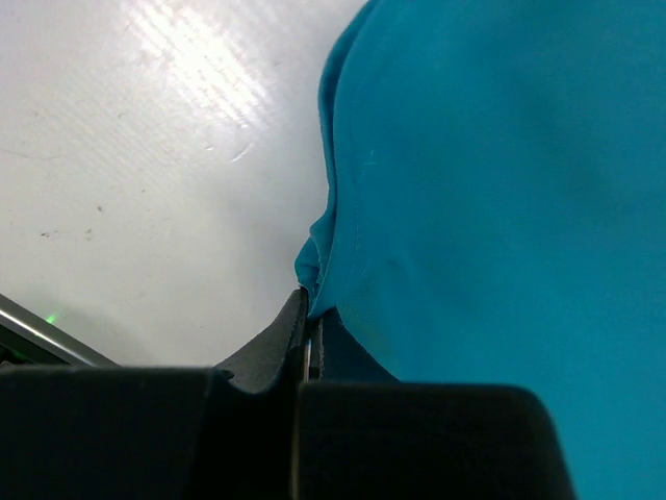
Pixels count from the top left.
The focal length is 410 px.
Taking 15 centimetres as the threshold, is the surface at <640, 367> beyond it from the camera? Yes
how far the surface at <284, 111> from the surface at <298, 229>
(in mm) About 57 millimetres
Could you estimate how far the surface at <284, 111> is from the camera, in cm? About 17.5 centimetres
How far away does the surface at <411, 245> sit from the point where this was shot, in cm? About 20.9 centimetres
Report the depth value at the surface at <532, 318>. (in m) About 0.227 metres
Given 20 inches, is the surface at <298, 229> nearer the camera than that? Yes
